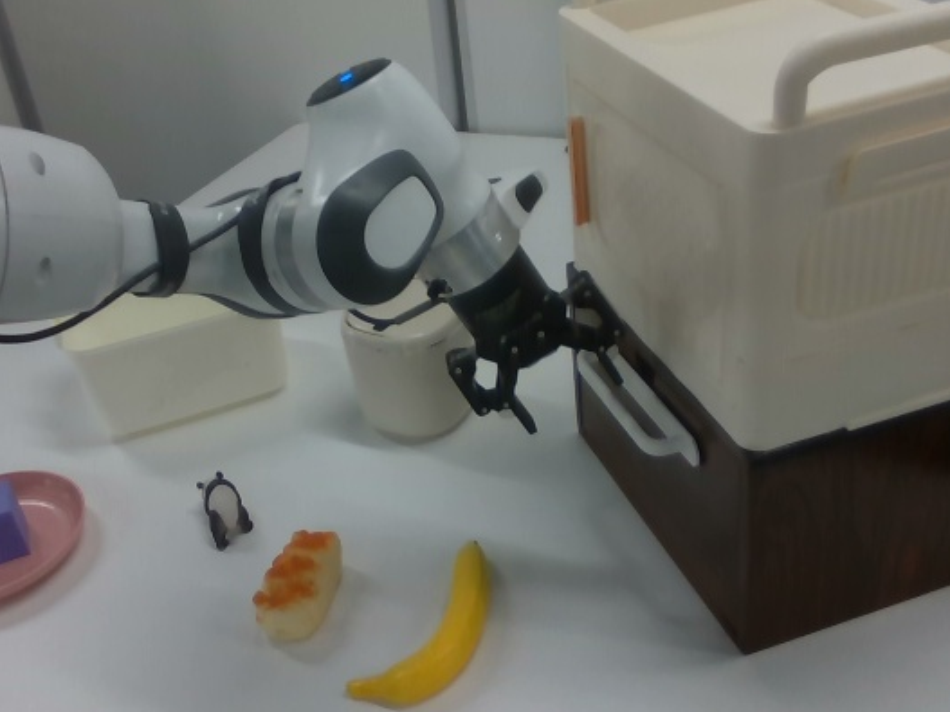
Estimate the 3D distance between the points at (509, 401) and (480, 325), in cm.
9.4
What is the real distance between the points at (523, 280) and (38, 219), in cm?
39.8
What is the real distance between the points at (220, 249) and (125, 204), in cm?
8.2
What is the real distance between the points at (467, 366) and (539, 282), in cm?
9.8
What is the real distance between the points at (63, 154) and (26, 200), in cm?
4.3
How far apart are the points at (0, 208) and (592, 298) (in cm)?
48.0
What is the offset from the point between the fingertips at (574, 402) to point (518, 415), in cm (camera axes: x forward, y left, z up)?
-1.3, 5.0, -1.0
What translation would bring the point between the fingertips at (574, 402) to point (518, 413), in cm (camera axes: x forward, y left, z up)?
-1.4, 5.0, -0.9
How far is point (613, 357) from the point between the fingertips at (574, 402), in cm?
5.7
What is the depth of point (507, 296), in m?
0.847
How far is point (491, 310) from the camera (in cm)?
85.2
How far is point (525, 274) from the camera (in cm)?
85.3
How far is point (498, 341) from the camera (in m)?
0.897
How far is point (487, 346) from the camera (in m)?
0.899
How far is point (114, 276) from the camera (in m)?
0.621
